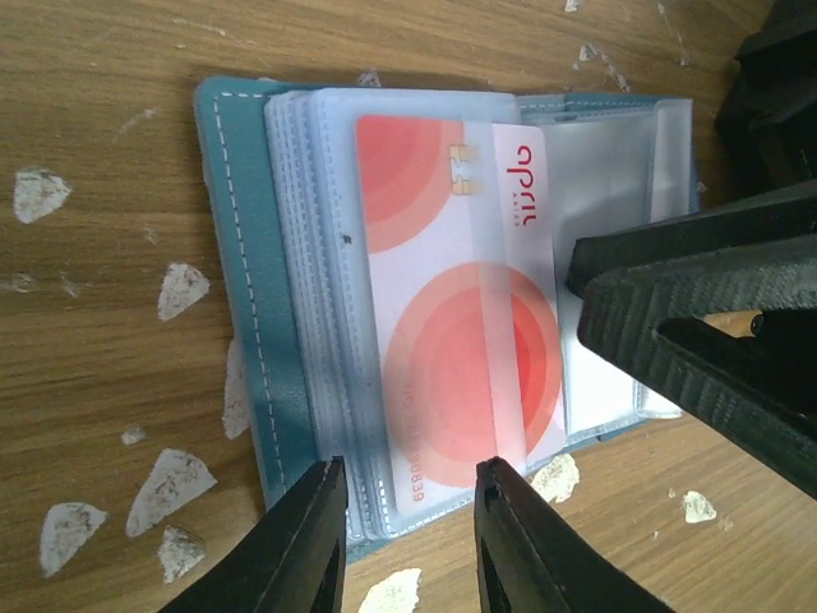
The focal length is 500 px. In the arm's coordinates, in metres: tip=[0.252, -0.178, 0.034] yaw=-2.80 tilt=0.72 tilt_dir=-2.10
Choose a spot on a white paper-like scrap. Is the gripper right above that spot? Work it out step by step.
White paper-like scrap: at (72, 522)
Where the gripper would land: (380, 475)
Offset right in the image: about -0.054 m
Offset up in the image: about -0.003 m
Image right, in the arm's axes = (cos(yaw), sin(yaw)) = (cos(-2.80), sin(-2.80)) = (-0.942, -0.335)
Image up, in the arm's axes = (-sin(yaw), cos(yaw)) = (0.335, -0.942)
Move = offset right * image right + offset up * image up = -0.054 * (-0.942, -0.335) + (-0.003) * (0.335, -0.942) = (0.050, 0.021) m
Target = tip + move = (0.252, -0.178) + (0.050, 0.021) = (0.302, -0.157) m
Length of the move = sqrt(0.050^2 + 0.021^2) = 0.054 m
Lined up (within 0.02 m)? 0.054 >= 0.02, so no
